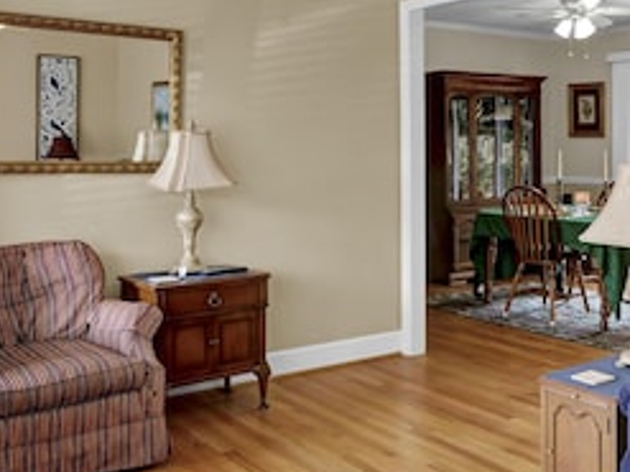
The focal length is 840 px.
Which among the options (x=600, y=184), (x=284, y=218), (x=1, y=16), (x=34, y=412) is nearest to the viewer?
(x=34, y=412)

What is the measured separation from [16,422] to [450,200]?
5094 mm

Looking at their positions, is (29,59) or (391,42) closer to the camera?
(29,59)

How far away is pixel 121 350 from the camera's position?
12.0 feet

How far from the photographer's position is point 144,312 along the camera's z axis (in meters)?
3.71

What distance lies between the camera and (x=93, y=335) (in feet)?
12.7

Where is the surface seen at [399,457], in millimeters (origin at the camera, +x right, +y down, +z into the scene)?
(363, 909, 3582)

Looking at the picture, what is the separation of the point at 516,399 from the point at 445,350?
3.68ft

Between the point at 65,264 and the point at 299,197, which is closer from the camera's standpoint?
the point at 65,264

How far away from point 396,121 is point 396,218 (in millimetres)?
607

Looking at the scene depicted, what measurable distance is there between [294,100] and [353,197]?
703 millimetres

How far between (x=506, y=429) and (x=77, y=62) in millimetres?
2666

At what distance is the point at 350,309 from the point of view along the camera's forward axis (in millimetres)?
5138

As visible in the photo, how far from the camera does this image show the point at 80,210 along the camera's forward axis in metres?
4.29

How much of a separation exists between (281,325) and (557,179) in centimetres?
456

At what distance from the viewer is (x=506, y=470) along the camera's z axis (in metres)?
3.38

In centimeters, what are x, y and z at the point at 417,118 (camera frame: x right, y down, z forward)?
(65, -74, 520)

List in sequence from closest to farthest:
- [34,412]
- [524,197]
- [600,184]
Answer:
[34,412] < [524,197] < [600,184]

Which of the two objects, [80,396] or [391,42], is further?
[391,42]

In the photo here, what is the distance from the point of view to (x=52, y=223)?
4226 mm

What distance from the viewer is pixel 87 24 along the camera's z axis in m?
4.18

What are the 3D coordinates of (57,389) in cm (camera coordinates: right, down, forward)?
(-93, 55, 334)

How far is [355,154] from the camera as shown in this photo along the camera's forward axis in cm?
509
